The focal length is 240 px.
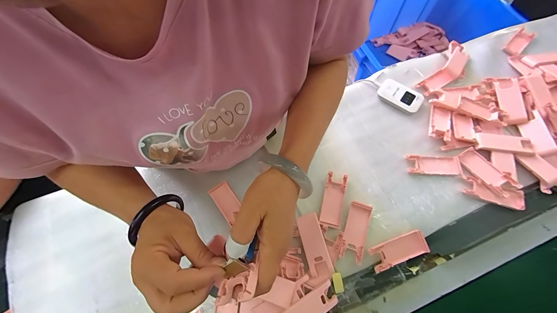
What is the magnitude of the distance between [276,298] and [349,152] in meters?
0.304

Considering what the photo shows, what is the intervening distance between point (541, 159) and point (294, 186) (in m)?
0.537

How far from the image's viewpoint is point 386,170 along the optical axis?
484 millimetres

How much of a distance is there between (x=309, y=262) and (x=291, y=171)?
0.743 ft

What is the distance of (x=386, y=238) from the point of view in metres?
0.417

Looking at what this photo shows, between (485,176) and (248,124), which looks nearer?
(248,124)

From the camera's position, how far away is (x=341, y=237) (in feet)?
1.364

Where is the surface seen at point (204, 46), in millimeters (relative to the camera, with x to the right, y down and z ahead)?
(-62, -93, 200)

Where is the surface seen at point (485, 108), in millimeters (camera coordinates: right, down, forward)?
(452, -104, 517)

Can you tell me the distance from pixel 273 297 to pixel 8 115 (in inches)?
14.50

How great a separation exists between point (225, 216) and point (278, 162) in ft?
0.800

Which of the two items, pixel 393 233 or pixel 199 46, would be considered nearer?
pixel 199 46

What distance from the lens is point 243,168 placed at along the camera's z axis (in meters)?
0.488

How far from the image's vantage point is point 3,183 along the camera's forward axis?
0.452 metres

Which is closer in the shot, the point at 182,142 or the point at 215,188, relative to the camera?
the point at 182,142

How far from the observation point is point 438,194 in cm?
45.4

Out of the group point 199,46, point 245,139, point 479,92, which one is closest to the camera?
point 199,46

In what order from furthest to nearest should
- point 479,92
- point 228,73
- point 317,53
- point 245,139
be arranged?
point 479,92, point 245,139, point 317,53, point 228,73

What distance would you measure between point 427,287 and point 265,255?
1.141ft

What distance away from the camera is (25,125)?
7.52 inches

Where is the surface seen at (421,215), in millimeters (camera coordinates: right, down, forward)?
(265, 110, 439)

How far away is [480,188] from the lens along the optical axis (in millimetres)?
453

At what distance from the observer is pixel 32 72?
0.561ft
